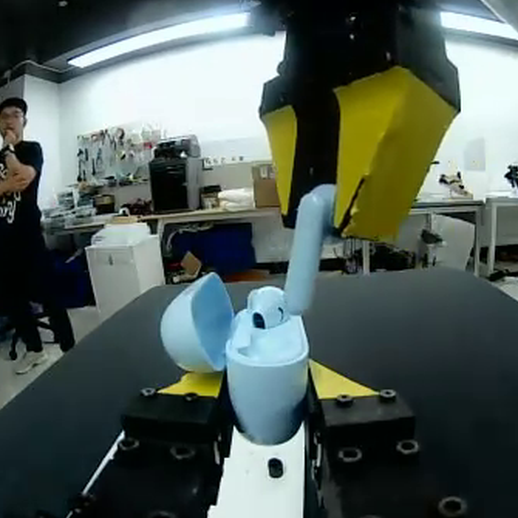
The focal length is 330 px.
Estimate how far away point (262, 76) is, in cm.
286.4
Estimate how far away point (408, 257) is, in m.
2.726
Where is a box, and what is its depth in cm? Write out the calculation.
Location: (262, 172)
Edge pixels: (263, 165), (267, 206)
Size in the image = √((267 − 263)² + (206 − 165)²) = 41 px
True size ≈ 31.7 cm
Depth = focal length × true size / size in the image = 330 × 31.7 / 41 = 255.1 cm
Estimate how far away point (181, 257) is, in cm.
270.7
